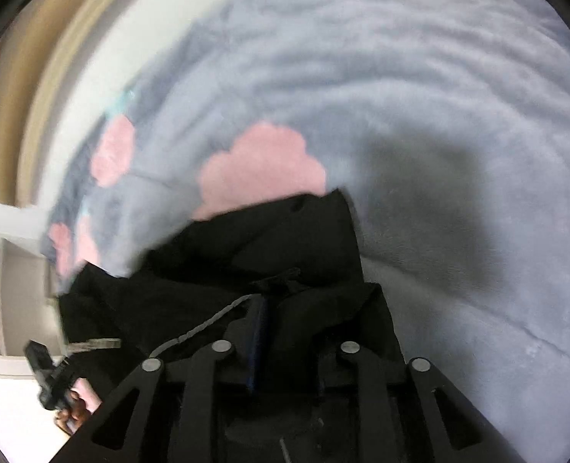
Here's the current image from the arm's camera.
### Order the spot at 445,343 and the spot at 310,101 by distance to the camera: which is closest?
spot at 445,343

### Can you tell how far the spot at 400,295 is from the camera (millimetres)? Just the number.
137

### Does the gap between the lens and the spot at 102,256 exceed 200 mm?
Yes.

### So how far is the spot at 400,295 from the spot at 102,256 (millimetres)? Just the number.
519

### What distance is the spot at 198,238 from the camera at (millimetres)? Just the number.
213

